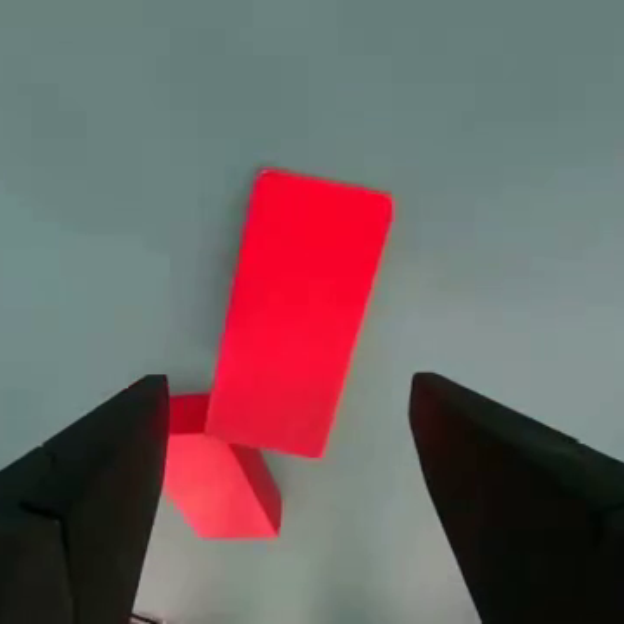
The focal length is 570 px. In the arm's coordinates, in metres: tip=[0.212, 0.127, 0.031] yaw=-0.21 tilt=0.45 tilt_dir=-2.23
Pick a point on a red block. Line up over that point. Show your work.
Red block: pixel (299, 312)
Spot straight below the gripper: (318, 338)
Offset right in the image ≈ -0.005 m
Offset up in the image ≈ 0.005 m
Image right, in the arm's axes = (cos(yaw), sin(yaw)) = (cos(-0.21), sin(-0.21)) = (0.978, -0.208)
Image up, in the arm's axes = (-sin(yaw), cos(yaw)) = (0.208, 0.978)
Move = offset right * image right + offset up * image up = -0.005 * (0.978, -0.208) + 0.005 * (0.208, 0.978) = (-0.004, 0.006) m
New position = tip + move = (0.212, 0.127) + (-0.004, 0.006) = (0.208, 0.133) m
Distance to move = sqrt((-0.004)^2 + 0.006^2) = 0.007 m
Already lined up (within 0.02 m)? 0.007 < 0.02, so yes
